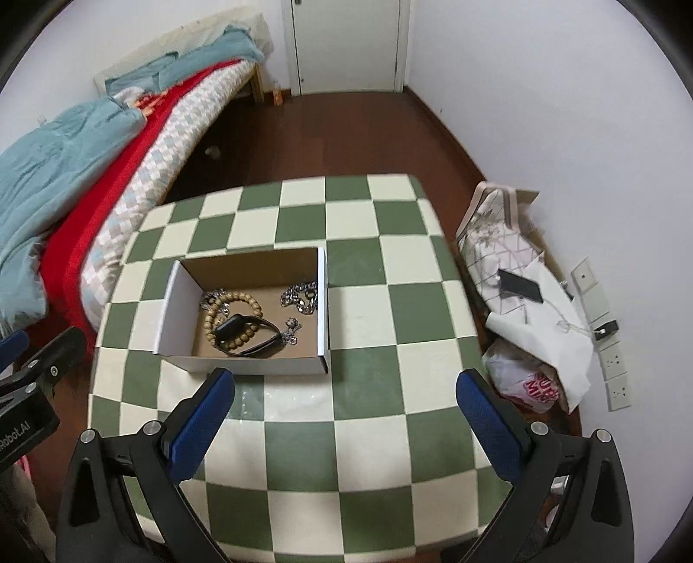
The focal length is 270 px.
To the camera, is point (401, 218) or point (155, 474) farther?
point (401, 218)

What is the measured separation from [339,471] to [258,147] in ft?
4.959

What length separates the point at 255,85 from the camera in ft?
4.933

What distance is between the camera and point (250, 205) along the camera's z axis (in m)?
0.404

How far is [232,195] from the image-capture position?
420 millimetres

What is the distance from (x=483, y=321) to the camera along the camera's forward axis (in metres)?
0.756

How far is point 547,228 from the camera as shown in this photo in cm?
67.1

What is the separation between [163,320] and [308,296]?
0.560 ft

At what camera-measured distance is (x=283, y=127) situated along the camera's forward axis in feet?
4.525

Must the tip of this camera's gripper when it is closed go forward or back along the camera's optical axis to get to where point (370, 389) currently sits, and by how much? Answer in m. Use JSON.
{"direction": "forward", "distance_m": 0.138}

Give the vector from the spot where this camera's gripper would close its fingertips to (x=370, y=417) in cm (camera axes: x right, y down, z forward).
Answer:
(2.6, 8.9, 12.4)

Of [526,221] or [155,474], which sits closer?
[155,474]

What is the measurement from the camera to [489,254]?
24.84 inches

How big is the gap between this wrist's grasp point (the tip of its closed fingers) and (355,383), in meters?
0.153

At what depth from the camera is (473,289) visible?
2.332 feet

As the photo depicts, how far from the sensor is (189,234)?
1.246 feet

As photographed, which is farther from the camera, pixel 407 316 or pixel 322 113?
pixel 322 113

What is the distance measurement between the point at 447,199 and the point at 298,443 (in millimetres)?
1092

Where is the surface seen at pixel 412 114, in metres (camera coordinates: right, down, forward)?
(0.461, -1.223, 1.482)

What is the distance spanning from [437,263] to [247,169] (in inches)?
46.28

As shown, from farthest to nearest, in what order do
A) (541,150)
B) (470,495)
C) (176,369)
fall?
(541,150), (176,369), (470,495)

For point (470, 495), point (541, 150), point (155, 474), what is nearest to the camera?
point (155, 474)

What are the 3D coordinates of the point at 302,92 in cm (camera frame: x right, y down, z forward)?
(-34.1, -163.1, 168.2)

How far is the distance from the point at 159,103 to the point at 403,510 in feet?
5.462

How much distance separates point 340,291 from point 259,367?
13.5cm

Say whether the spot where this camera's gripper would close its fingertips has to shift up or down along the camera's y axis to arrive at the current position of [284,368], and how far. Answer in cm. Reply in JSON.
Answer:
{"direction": "down", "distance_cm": 3.5}

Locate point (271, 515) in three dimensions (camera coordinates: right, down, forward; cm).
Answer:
(-7.6, 22.8, 19.8)
